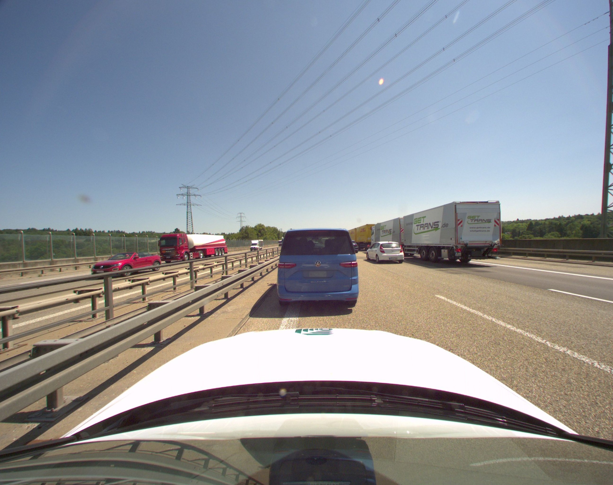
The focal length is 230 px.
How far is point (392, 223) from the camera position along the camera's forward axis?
2301 centimetres

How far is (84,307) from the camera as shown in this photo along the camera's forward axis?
6.18 m

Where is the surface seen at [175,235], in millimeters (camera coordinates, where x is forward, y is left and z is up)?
(27339, 16175, 642)

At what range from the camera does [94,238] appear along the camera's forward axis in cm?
2493

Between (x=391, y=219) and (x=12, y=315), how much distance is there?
2387 cm

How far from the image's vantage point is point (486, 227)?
1280 cm

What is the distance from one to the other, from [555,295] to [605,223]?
39.5 metres

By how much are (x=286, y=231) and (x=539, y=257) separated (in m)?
20.2

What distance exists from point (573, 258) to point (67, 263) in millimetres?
40921

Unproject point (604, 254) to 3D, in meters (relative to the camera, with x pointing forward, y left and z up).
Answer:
(12.39, -15.86, -0.74)

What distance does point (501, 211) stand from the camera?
12807 millimetres

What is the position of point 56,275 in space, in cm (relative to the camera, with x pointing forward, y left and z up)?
(1922, 2133, -282)

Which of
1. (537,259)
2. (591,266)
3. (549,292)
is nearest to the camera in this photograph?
(549,292)

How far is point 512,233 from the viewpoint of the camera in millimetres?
12626

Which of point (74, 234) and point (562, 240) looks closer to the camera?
point (562, 240)

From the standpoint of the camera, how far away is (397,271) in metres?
11.2

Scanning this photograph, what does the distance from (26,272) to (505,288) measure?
103 ft

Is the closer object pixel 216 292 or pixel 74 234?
pixel 216 292

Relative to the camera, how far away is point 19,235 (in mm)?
18765

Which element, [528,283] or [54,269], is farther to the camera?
[54,269]

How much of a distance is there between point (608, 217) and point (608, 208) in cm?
119

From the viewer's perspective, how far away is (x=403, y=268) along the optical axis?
12.5 metres

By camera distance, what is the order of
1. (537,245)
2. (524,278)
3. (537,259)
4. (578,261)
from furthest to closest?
(537,245) > (537,259) > (578,261) > (524,278)
